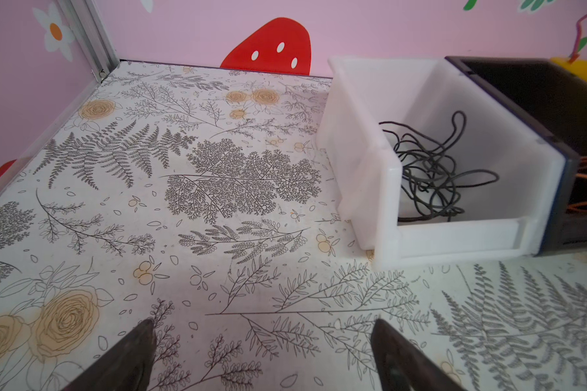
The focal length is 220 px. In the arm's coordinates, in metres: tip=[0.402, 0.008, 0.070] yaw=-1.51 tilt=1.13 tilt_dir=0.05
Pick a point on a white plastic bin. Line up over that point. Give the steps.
White plastic bin: at (414, 93)
Where the gripper would land: (261, 351)
Error right in the image ≈ 0.164 m
Error up in the image ≈ 0.212 m
Image right, in the arm's axes = (cos(yaw), sin(yaw)) = (cos(-1.51), sin(-1.51)) = (0.061, -0.998)
Image up, in the arm's axes = (-sin(yaw), cos(yaw)) = (0.998, 0.061)
Move = error right × image right + error up × image up = 0.164 × (0.061, -0.998) + 0.212 × (0.998, 0.061) = (0.222, -0.151) m
New position = tip + move = (0.402, 0.008) + (0.222, -0.151) = (0.624, -0.143) m
Distance to move = √(0.222² + (-0.151)²) = 0.268 m
Lined up to begin with (within 0.02 m)? 0.268 ≥ 0.02, so no
